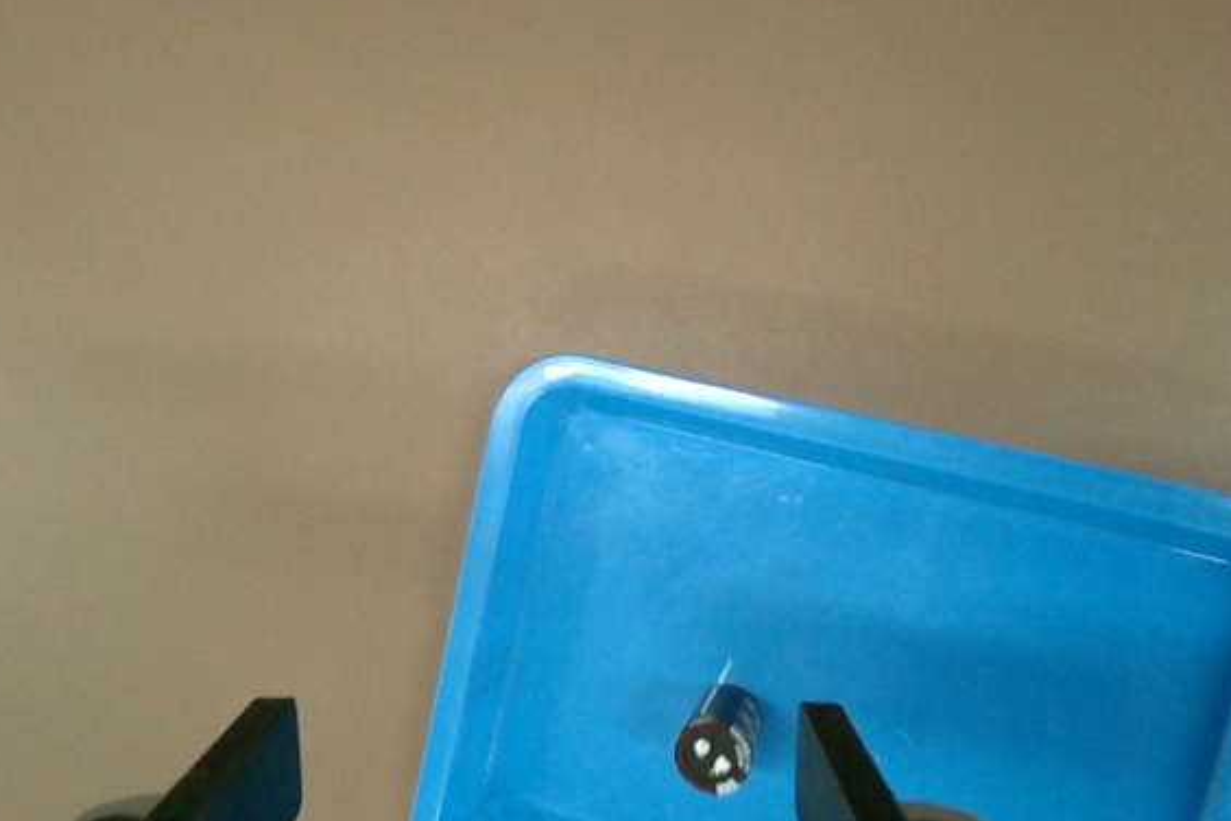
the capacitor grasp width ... 27 millimetres
